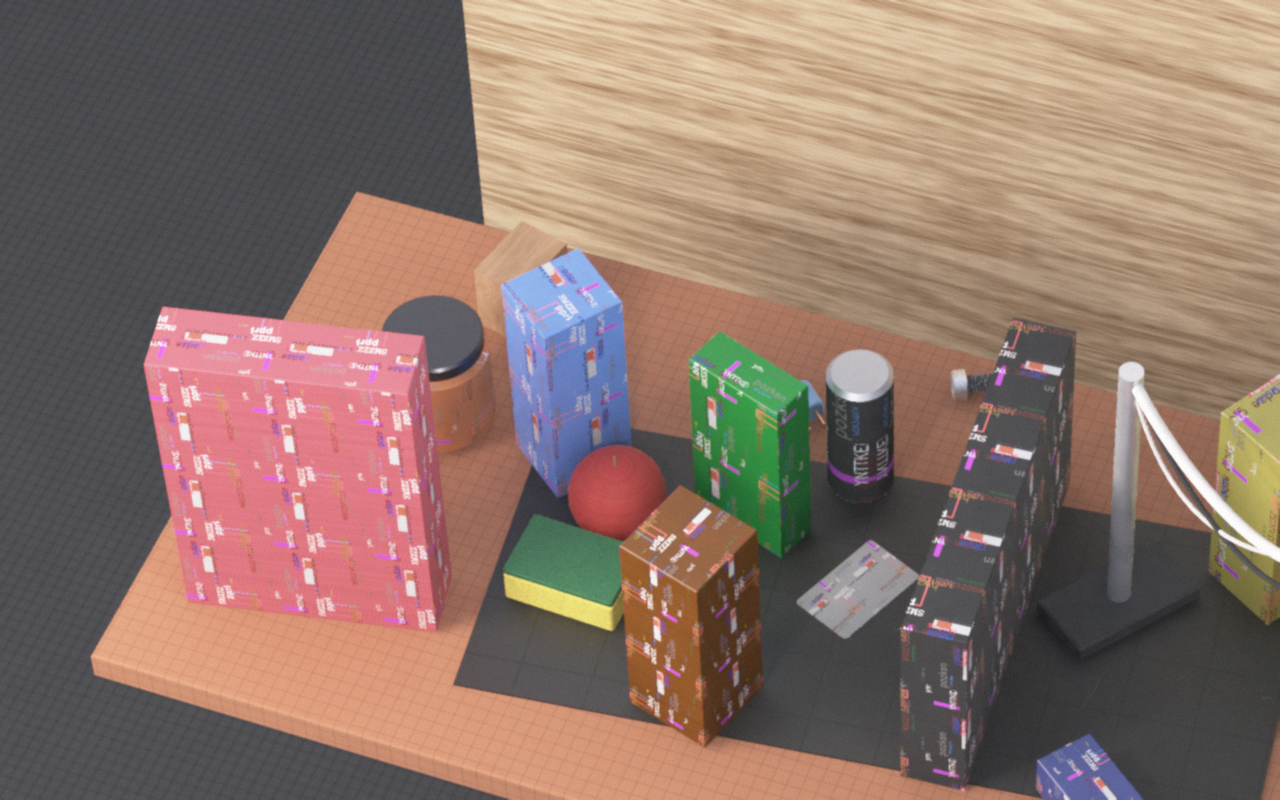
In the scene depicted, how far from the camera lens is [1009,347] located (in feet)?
12.089

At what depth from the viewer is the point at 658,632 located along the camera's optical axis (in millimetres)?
3609

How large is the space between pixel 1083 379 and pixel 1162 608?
1.967 feet

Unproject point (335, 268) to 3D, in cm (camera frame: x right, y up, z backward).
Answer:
(-25.4, 11.0, -401.7)

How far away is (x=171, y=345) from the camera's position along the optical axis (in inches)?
141.09

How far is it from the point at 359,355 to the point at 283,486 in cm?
14.6

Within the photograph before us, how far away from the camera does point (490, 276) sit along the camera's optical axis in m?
3.915

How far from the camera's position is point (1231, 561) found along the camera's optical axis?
372.9 cm

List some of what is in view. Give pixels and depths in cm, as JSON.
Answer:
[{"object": "card", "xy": [857, 589], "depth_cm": 377.3}]

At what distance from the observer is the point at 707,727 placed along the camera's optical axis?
144.32 inches

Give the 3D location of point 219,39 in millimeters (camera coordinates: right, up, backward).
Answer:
(-461, 396, -5277)

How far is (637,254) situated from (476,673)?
2.521 feet

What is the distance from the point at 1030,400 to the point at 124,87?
1835 mm

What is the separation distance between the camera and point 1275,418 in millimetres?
3614

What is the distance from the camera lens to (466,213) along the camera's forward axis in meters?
5.096

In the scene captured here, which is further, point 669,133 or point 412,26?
point 412,26

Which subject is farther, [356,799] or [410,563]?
[356,799]

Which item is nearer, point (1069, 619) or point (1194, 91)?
point (1069, 619)
